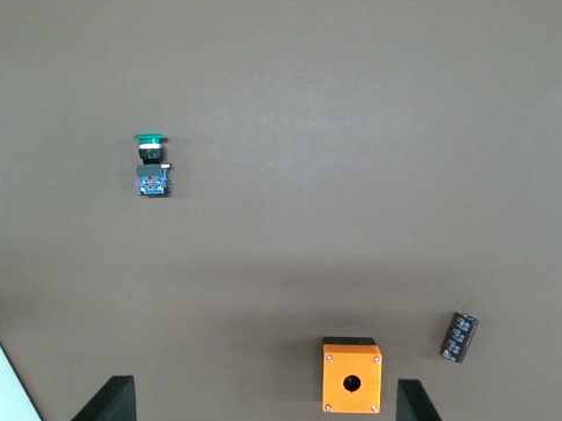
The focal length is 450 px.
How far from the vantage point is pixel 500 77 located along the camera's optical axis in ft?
1.875

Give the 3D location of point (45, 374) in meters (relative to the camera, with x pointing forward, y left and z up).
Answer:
(0.638, 0.336, -0.235)

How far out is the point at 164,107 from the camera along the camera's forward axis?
0.603 m

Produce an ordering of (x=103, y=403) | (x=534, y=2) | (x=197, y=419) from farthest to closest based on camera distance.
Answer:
(x=197, y=419), (x=534, y=2), (x=103, y=403)

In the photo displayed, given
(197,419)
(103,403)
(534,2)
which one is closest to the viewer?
(103,403)

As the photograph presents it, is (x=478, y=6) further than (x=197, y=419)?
No

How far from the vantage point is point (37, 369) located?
63.8 cm

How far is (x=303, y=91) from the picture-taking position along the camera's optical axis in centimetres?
58.9

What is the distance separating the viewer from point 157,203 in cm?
61.2

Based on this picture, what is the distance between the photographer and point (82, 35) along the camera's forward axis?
0.603 metres

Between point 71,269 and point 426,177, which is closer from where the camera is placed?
point 426,177

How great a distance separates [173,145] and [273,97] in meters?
0.148

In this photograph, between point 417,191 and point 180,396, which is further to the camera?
point 180,396

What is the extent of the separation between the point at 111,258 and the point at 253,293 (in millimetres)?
203

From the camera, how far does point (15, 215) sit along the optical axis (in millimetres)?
626

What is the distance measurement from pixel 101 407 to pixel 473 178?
0.558 m

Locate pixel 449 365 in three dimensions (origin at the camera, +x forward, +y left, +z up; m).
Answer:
(0.599, -0.234, -0.215)

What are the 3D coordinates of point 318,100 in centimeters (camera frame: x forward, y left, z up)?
(58.9, -5.0, 14.4)

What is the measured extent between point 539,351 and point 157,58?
25.71 inches

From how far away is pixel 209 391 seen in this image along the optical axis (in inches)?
24.56

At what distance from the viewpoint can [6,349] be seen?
639 mm

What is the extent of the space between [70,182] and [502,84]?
59.0 cm

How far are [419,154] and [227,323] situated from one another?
0.347 meters
